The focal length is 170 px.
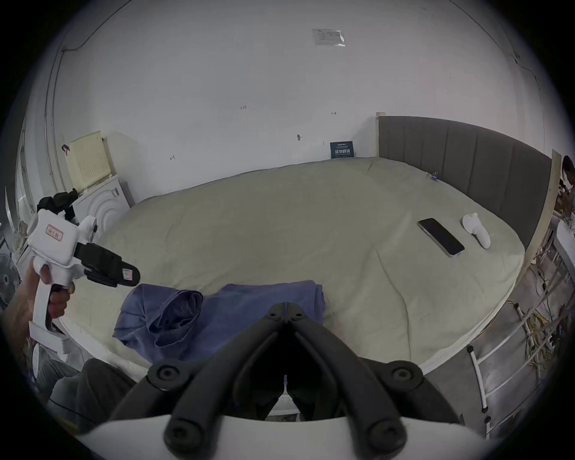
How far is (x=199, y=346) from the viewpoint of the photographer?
0.589 ft

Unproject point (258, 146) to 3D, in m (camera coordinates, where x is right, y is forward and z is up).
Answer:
(-0.203, 1.093, 0.589)

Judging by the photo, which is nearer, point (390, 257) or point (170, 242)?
point (390, 257)

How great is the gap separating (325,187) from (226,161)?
0.83 metres

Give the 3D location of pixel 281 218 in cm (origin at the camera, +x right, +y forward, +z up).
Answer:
(-1.9, 49.3, 3.4)

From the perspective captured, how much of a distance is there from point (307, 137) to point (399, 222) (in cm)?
94.5

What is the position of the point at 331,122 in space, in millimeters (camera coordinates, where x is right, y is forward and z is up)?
(313, 1022, 758)

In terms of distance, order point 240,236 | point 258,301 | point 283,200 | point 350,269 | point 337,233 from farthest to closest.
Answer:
point 283,200
point 240,236
point 337,233
point 350,269
point 258,301

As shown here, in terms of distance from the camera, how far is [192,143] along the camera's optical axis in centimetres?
102.6

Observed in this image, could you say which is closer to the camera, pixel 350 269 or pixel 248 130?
pixel 350 269

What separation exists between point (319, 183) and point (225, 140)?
797 millimetres

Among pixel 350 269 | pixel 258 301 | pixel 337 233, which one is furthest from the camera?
pixel 337 233

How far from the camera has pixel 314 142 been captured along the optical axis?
1100 mm

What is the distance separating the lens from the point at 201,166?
1126 mm

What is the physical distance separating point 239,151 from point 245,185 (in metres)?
0.43

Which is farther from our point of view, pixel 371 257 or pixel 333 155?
pixel 333 155

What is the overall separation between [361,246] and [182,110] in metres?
1.39

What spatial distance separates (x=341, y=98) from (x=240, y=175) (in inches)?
35.76

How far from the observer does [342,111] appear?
0.97m

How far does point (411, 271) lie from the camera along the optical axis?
0.27 m

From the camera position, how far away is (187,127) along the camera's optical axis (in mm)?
956

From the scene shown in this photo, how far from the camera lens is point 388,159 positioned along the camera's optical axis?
0.93 meters

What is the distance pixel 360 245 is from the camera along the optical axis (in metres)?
0.35
